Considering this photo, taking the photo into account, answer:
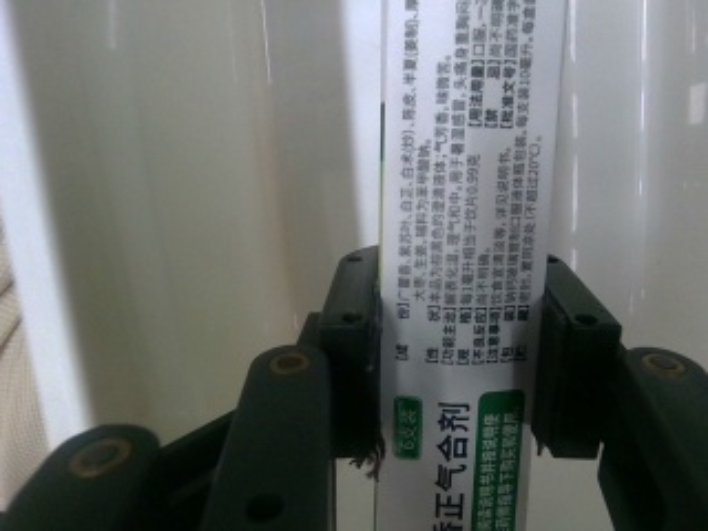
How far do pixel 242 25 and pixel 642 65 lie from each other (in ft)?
0.53

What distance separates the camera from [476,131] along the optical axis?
2.93 inches

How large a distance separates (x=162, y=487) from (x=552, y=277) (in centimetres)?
7.2

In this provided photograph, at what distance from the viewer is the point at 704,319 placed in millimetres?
202

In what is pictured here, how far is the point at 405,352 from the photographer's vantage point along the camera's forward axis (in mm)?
82

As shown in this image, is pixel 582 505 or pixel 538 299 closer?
pixel 538 299

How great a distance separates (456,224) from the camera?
0.08 meters

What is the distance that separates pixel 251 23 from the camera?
19.1 cm

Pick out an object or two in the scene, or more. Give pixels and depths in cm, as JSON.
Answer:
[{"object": "medicine box", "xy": [467, 167], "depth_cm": 7.6}]

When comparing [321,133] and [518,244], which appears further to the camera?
[321,133]

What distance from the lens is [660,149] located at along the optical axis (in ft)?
0.63

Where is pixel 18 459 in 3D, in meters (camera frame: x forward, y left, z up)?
(0.277, 0.180, -0.105)

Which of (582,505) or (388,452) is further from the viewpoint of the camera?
(582,505)

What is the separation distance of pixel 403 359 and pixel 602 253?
156 mm

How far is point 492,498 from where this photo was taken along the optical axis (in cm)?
8.6

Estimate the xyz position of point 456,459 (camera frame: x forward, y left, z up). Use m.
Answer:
(0.085, -0.019, -0.035)

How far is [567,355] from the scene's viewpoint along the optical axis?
74 millimetres
